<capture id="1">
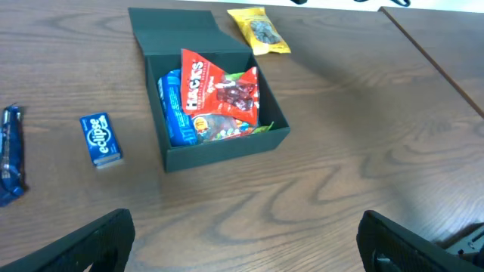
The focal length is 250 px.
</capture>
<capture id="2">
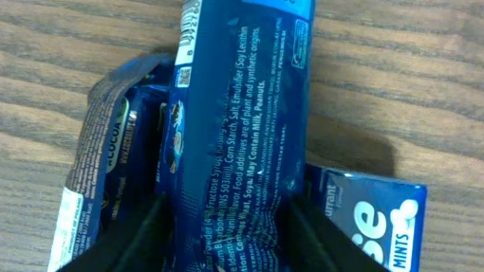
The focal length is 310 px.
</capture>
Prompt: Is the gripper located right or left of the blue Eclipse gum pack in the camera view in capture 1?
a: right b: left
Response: a

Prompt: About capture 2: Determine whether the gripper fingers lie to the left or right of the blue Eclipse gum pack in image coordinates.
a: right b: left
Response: b

